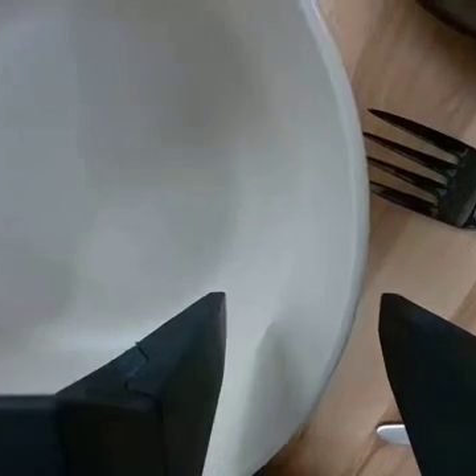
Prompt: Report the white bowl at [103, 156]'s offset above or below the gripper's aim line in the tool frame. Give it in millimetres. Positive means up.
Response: 33

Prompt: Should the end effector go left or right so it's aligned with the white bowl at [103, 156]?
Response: left

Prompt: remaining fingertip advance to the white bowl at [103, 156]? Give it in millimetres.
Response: 51

